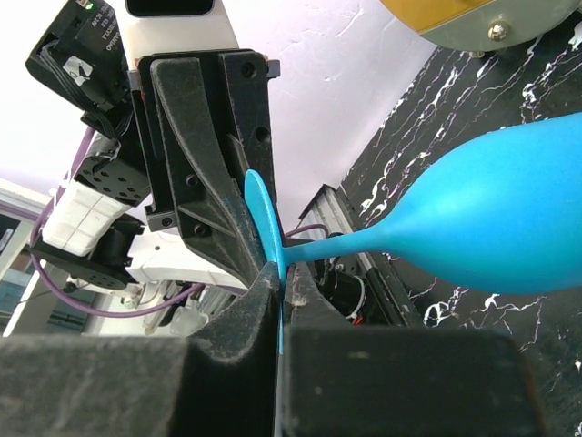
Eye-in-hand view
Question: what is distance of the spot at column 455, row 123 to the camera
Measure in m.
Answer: 0.546

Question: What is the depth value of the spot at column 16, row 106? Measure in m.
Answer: 0.647

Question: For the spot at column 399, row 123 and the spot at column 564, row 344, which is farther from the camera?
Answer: spot at column 399, row 123

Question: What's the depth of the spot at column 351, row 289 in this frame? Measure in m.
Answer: 0.540

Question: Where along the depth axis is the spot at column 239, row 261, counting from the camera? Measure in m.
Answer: 0.196

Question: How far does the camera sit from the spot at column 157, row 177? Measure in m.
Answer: 0.225

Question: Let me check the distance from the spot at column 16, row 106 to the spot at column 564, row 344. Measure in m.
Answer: 0.798

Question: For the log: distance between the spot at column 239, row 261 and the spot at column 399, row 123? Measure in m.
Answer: 0.550

